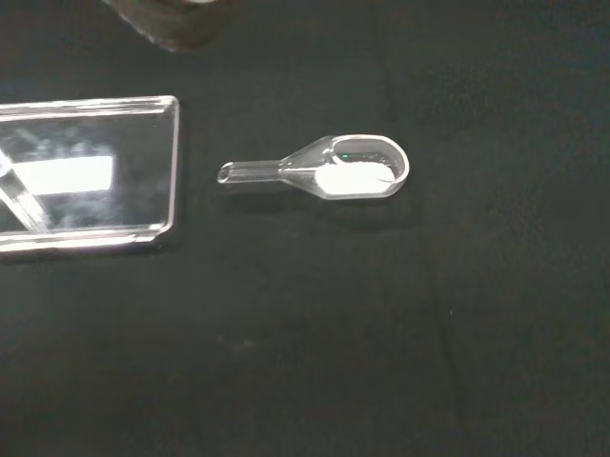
How far is pixel (x=431, y=286) from me, looking through this camera in centimetres? No need to be exact.
30 cm.
Let me know the depth of pixel (x=347, y=346). Answer in centimetres. No need to be exact.
29 cm.
Of pixel (x=376, y=52) and pixel (x=514, y=401), which sits deeper in the scene?
Pixel (x=376, y=52).
Find the difference in distance from the camera, pixel (x=348, y=90) versus pixel (x=538, y=321). Answer in centimetres. No need to be exact.
8 cm.
Find the real distance, not the image one, between pixel (x=431, y=286) and pixel (x=514, y=226). Answer in centimetres. No need to be exact.
6 cm.
Not the pixel distance, the real one: how far is pixel (x=347, y=346) from pixel (x=538, y=321) in centimetres? No need to be exact.
10 cm.
If you measured straight from pixel (x=514, y=401) to pixel (x=348, y=90) with a ruler, what would you get in centimetres? No need to be exact.
21 cm.
How far away from the viewer does pixel (x=514, y=226) sit in centimetres? No need to be exact.
32 cm.
